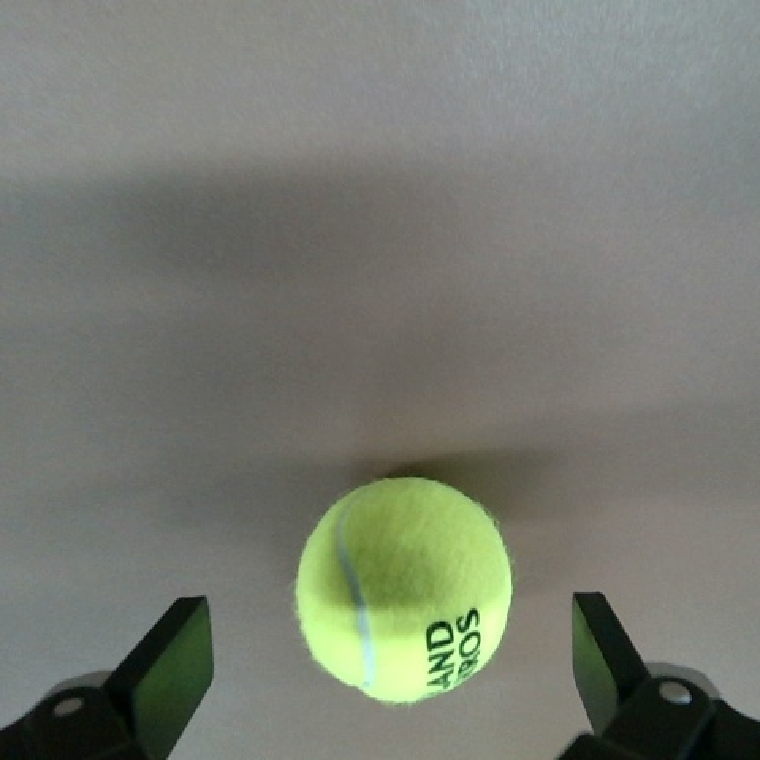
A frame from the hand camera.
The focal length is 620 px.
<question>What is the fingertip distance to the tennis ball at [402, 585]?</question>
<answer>0.8 centimetres</answer>
